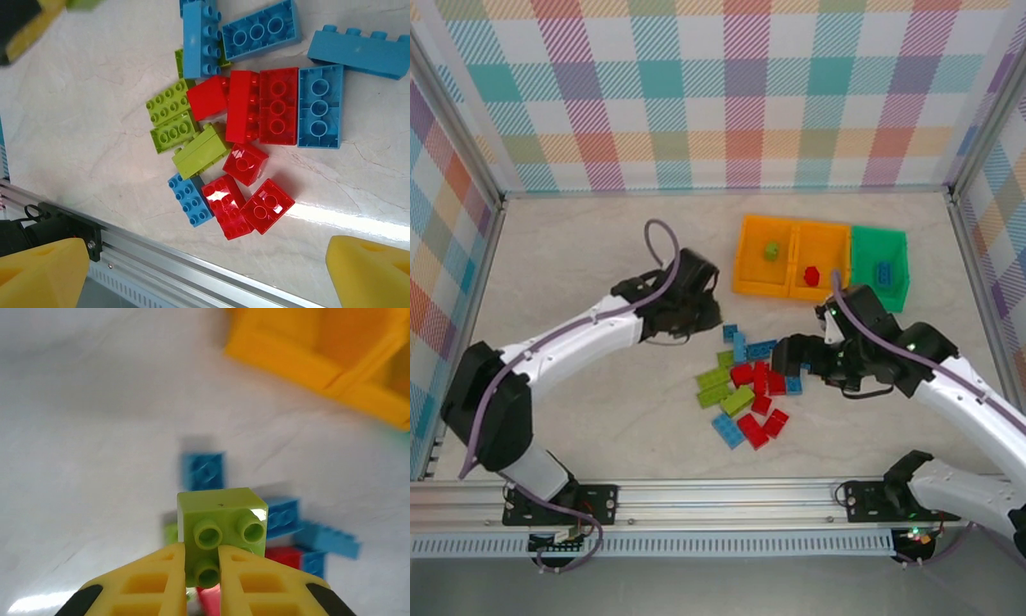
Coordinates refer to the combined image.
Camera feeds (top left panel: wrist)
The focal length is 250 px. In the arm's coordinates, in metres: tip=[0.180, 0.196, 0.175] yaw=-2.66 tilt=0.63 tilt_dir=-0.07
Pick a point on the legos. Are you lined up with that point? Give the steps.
Legos: pixel (237, 122)
Where the gripper would land if lowered vertically: (300, 169)
Error right in the image ≈ -0.049 m
Error up in the image ≈ 0.044 m
Image right, in the arm's axes = (cos(yaw), sin(yaw)) = (cos(-2.66), sin(-2.66)) = (-0.886, -0.463)
Image up, in the arm's axes = (-sin(yaw), cos(yaw)) = (0.463, -0.886)
Move = error right × image right + error up × image up = -0.049 × (-0.886, -0.463) + 0.044 × (0.463, -0.886) = (0.064, -0.016) m
New position = tip + move = (0.180, 0.196) + (0.064, -0.016) = (0.244, 0.180) m
Length of the move = √(0.064² + (-0.016)²) = 0.066 m
Lined up (within 0.02 m)? 0.066 ≥ 0.02, so no
